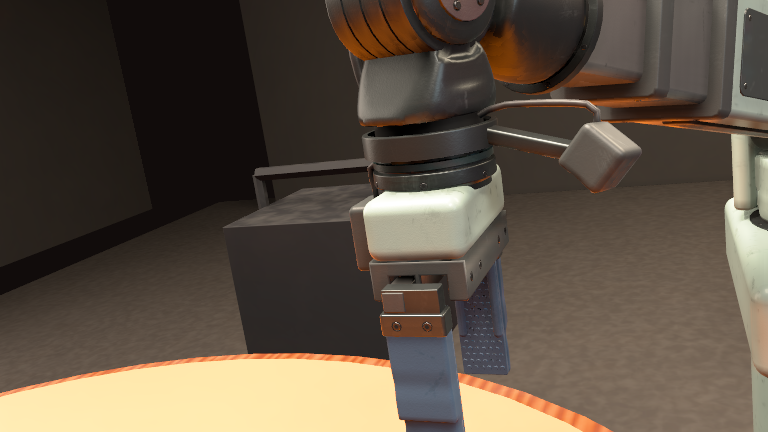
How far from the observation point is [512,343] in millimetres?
2674

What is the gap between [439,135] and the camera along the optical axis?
33.5 centimetres

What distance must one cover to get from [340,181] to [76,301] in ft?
7.286

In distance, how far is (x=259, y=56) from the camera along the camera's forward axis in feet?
18.394

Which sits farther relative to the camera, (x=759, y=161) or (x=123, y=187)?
(x=123, y=187)

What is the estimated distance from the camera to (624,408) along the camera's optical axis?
2114mm

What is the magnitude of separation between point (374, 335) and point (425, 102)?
3.416 ft

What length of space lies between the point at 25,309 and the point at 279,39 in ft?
8.743

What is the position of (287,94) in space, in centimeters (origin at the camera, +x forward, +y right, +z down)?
(560.5, -75.3, -94.8)

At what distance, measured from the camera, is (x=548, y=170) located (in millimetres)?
5034

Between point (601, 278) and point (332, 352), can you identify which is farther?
point (601, 278)

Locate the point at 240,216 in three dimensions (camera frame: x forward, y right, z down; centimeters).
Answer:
(585.7, -117.0, 0.4)

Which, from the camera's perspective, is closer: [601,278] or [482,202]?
[482,202]

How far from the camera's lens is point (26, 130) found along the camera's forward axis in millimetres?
5582

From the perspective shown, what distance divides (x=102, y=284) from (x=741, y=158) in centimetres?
419.6

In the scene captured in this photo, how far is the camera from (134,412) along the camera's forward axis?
894 mm

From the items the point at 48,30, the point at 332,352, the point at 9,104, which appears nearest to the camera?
the point at 332,352

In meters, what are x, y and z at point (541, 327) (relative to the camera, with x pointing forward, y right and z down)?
(2.779, 0.609, 0.431)

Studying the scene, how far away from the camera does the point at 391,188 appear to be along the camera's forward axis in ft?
1.161

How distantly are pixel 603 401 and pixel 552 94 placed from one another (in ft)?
6.156

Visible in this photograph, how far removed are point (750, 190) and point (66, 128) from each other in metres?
6.021

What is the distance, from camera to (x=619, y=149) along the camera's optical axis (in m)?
0.310

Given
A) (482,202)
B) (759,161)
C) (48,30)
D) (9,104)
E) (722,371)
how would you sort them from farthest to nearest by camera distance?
(48,30) → (9,104) → (722,371) → (759,161) → (482,202)
